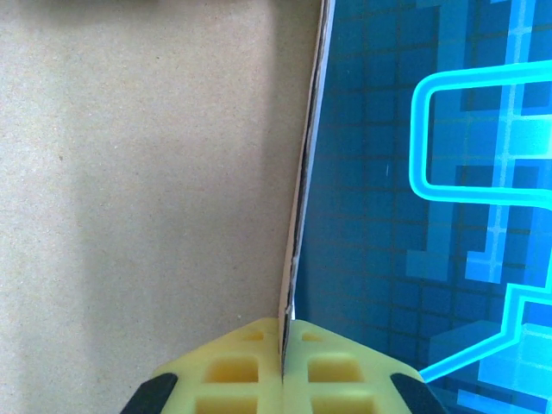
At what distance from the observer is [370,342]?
455 mm

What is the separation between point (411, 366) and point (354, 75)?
369 millimetres

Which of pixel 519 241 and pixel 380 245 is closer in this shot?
pixel 519 241

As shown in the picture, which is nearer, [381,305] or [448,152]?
[448,152]

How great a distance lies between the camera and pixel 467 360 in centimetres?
39.9

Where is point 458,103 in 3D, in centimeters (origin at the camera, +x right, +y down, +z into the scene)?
(18.2, -10.7, 33.6)

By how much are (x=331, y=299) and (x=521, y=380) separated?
22.9 cm

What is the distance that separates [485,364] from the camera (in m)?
0.39

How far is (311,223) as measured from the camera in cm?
45.2

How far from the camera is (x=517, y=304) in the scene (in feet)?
1.17

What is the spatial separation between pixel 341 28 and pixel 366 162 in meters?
0.15

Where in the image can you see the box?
(147, 172)

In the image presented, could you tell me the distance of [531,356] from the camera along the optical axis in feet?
1.19

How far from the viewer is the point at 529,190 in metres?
0.33

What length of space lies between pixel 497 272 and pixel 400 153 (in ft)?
0.54

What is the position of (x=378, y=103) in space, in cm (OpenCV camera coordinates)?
(11.2, -11.8, 37.2)

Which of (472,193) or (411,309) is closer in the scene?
(472,193)

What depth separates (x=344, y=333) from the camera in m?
0.47
